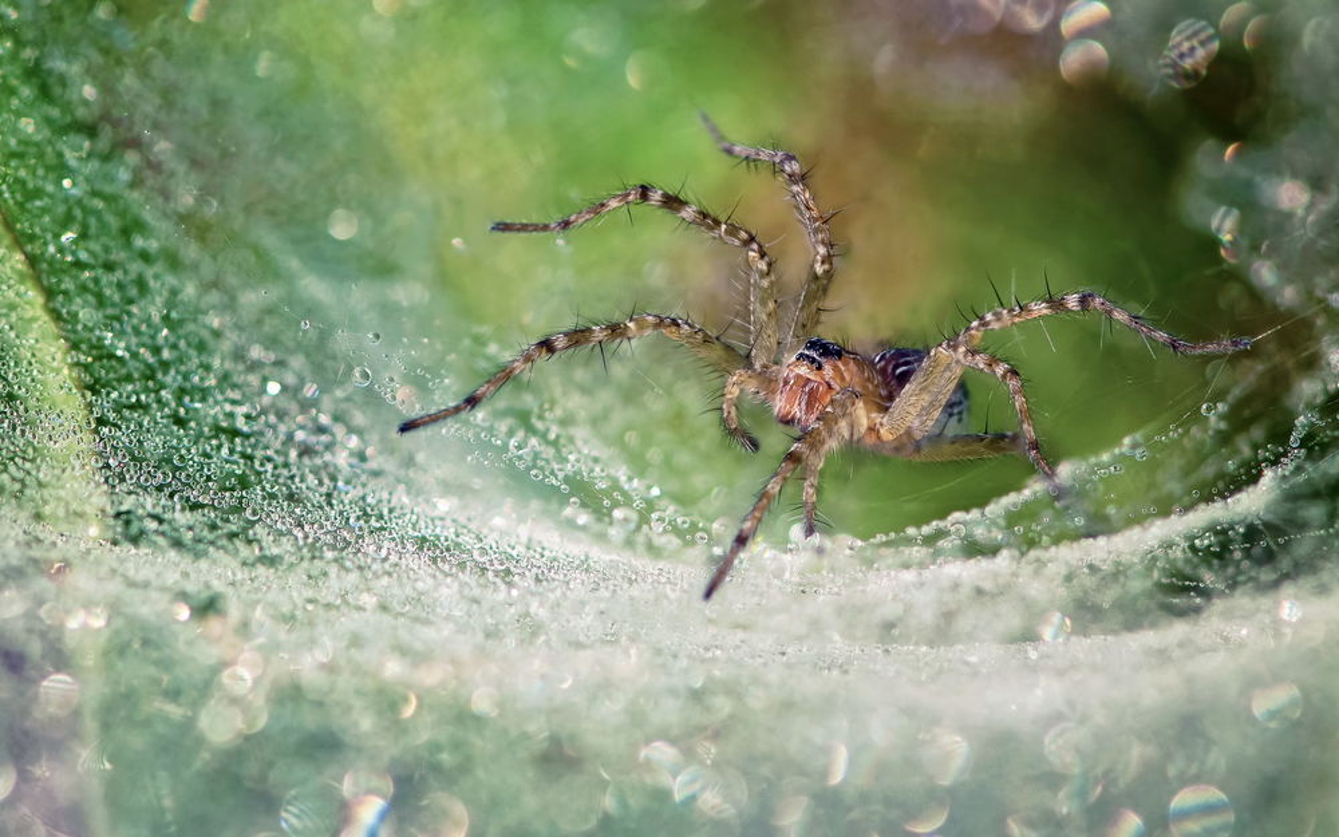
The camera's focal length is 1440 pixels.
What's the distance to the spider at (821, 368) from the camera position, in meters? 0.038 meters.
